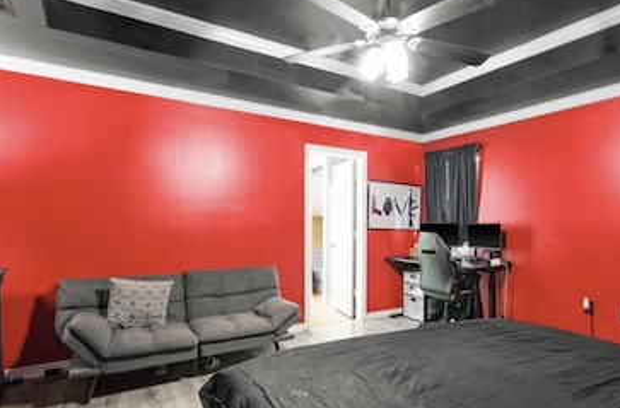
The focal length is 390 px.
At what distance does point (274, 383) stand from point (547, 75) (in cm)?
329

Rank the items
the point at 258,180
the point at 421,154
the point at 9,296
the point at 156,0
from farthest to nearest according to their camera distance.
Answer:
1. the point at 421,154
2. the point at 258,180
3. the point at 9,296
4. the point at 156,0

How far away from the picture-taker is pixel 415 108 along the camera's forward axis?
4.49 m

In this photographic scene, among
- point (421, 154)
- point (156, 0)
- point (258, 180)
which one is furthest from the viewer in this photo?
point (421, 154)

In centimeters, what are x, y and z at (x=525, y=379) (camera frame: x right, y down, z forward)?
(83, 68, 138)

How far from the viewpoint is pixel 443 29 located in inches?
119

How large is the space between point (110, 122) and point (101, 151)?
27cm

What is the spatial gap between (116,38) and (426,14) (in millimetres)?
2118

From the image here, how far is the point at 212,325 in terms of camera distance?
3.36m

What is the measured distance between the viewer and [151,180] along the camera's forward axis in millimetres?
3845

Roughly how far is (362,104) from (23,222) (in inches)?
127

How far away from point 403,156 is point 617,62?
2.74 metres

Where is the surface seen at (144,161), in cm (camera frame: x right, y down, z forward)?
(-148, -37, 382)

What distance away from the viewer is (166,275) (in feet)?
12.1

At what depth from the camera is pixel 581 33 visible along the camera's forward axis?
2.77m

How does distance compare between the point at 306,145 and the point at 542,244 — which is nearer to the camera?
the point at 542,244

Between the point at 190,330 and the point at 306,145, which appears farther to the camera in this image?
the point at 306,145

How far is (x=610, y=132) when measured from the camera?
3.34m

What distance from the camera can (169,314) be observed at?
3557mm

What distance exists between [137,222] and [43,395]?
1483 mm

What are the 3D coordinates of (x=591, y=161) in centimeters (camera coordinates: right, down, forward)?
(272, -41, 348)

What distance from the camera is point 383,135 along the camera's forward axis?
5160 millimetres
